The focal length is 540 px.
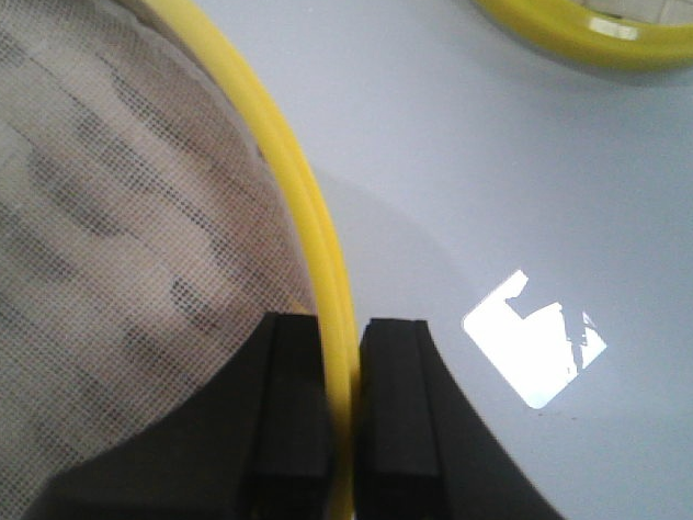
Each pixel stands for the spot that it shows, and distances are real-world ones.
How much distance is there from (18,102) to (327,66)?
0.131m

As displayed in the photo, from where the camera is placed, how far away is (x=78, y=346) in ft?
0.478

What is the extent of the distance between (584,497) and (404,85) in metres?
0.197

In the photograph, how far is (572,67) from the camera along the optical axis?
252 mm

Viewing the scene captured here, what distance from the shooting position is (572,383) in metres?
0.241

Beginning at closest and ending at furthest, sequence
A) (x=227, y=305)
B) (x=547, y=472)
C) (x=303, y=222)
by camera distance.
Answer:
(x=303, y=222) < (x=227, y=305) < (x=547, y=472)

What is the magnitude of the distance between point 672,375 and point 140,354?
0.226 metres

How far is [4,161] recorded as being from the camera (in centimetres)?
15.2

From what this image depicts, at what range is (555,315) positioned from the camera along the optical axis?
0.796ft

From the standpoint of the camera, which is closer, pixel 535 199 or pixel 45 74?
pixel 45 74

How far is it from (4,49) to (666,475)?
29.8 cm

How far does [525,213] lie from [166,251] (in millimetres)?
164

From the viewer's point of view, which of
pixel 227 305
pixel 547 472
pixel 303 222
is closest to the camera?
pixel 303 222

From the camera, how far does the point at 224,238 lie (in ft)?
0.486

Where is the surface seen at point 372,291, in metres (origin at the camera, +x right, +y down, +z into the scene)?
(0.011, 0.014, 0.237)

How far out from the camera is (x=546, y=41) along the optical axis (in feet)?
0.808

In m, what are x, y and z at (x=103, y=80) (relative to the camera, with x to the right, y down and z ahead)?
(-0.069, -0.051, 0.152)

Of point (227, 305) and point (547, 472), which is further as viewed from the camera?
point (547, 472)

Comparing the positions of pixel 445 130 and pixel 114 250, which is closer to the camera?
pixel 114 250

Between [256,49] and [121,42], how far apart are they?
97mm

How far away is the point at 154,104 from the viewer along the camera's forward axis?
0.495 feet

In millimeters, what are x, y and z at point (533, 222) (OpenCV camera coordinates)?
(85, -17, 245)

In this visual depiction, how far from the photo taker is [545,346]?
24.1cm
